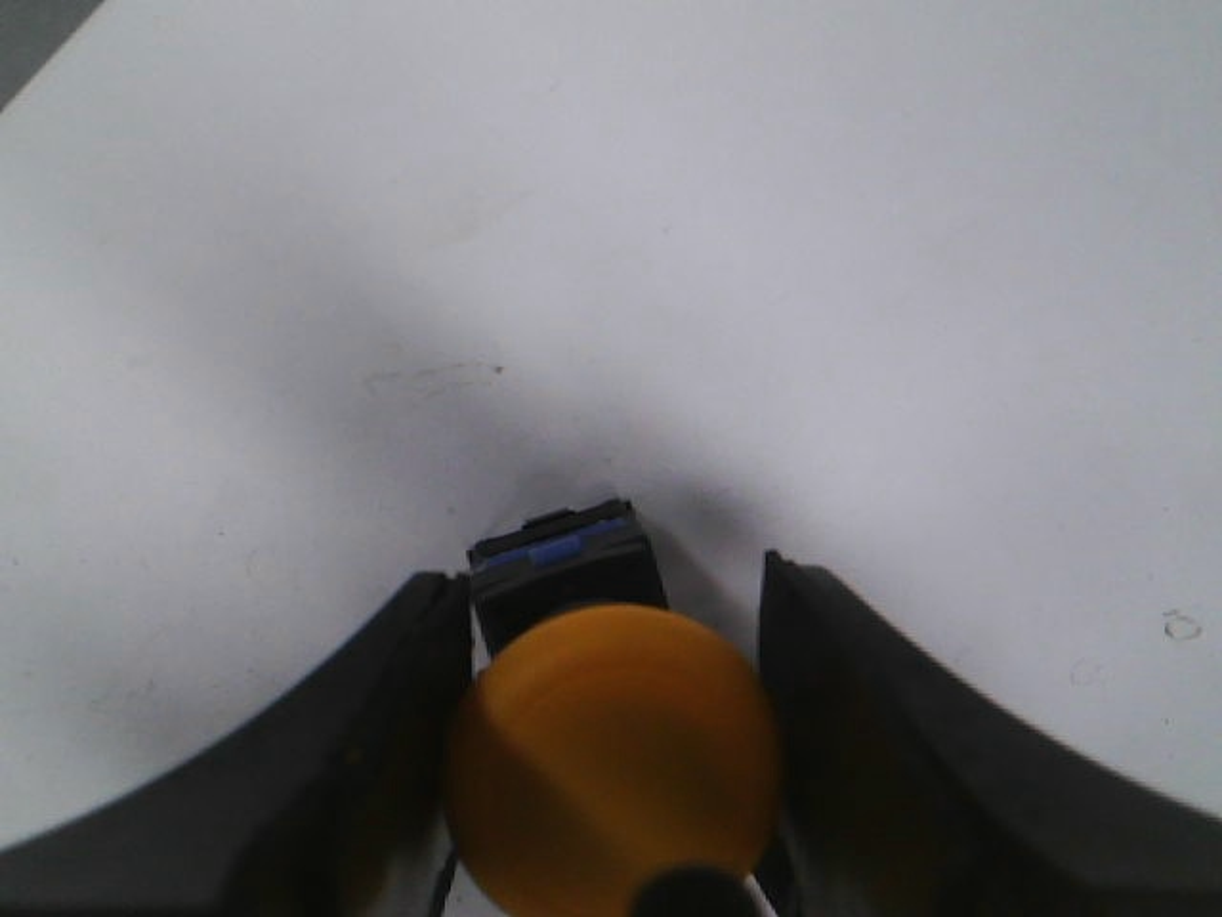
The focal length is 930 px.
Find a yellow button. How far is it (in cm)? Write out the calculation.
Pixel: (611, 767)
Endpoints: (449, 760), (779, 760)
Size in pixels = 779 − 449 = 330 px
Real size ≈ 3.7 cm
Depth = focal length × real size / size in pixels = 930 × 3.7 / 330 = 10.4 cm
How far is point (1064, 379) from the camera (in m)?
0.19
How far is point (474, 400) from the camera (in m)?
0.17
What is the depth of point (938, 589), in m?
0.19
